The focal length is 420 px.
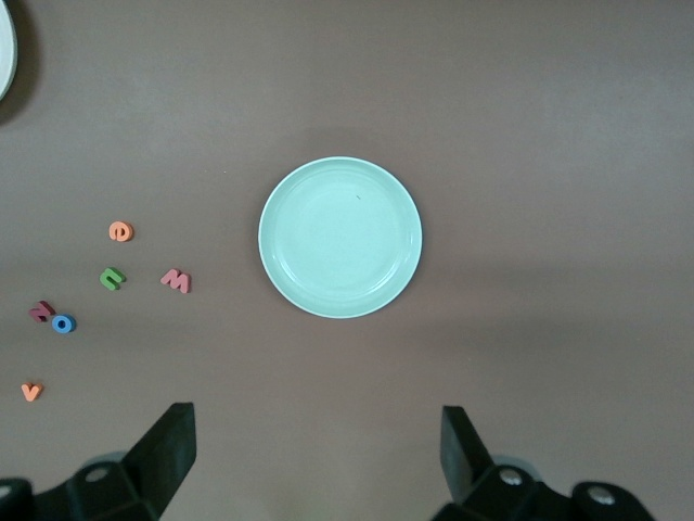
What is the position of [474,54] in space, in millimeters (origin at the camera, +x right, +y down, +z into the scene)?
(147, -245, 491)

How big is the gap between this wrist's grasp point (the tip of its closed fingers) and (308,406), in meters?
0.444

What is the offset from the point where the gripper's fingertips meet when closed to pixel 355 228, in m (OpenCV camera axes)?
(0.018, -0.102, 0.363)

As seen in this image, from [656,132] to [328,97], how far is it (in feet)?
1.327

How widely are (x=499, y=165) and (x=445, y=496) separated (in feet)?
1.560

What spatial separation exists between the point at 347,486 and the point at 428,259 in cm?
35.4

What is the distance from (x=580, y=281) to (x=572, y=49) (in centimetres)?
28.5

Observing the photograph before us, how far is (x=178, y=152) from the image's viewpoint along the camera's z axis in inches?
20.17

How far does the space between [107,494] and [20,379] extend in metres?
0.630

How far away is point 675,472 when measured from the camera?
60.3cm

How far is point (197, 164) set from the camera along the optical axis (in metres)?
0.515

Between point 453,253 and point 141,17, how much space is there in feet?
1.533

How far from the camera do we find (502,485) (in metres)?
0.101

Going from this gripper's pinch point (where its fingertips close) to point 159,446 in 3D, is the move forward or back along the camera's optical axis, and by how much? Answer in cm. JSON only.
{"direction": "back", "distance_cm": 4.2}

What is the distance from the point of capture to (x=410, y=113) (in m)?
0.504

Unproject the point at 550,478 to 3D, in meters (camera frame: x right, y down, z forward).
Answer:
(0.292, 0.315, 0.606)

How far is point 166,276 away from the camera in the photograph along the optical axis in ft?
1.780

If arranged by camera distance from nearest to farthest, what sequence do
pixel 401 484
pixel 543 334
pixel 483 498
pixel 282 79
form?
pixel 483 498 < pixel 282 79 < pixel 543 334 < pixel 401 484

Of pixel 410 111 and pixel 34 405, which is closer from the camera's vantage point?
pixel 410 111

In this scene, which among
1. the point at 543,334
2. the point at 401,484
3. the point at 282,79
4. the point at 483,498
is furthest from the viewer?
the point at 401,484

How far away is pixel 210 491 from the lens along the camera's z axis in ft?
2.008

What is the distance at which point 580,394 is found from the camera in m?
0.579

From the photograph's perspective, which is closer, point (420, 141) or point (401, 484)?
point (420, 141)

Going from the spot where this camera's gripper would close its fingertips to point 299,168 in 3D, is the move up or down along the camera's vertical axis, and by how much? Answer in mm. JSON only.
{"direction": "up", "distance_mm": 169}

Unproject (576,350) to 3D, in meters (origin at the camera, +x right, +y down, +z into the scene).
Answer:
(0.308, 0.119, 0.566)

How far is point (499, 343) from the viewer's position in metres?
0.564

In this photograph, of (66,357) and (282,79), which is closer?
(282,79)
